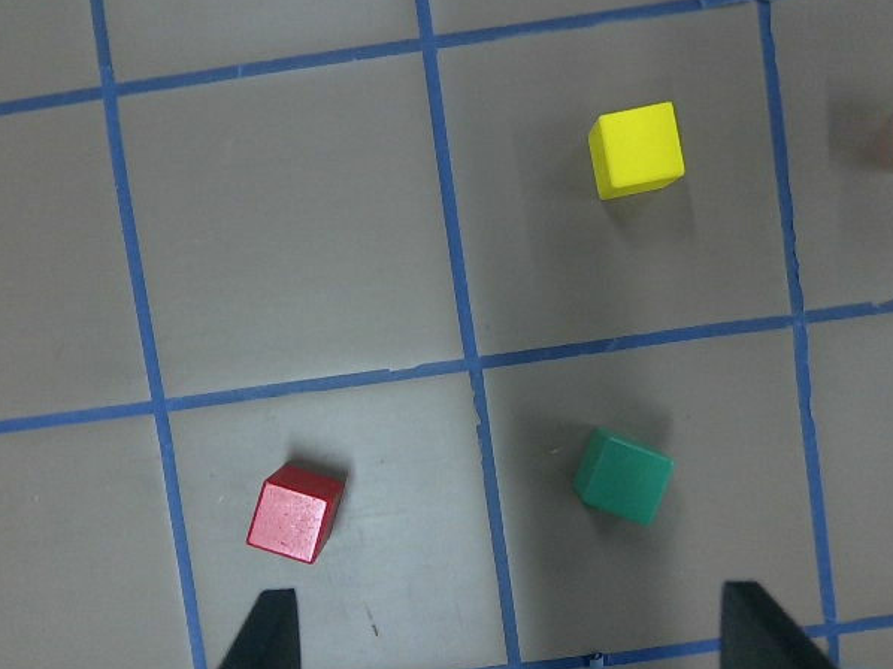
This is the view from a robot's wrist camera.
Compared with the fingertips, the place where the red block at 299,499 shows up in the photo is higher.
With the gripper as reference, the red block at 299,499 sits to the left.
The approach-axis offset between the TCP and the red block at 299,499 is 307 mm.
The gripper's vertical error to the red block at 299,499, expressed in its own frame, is 79 mm down.
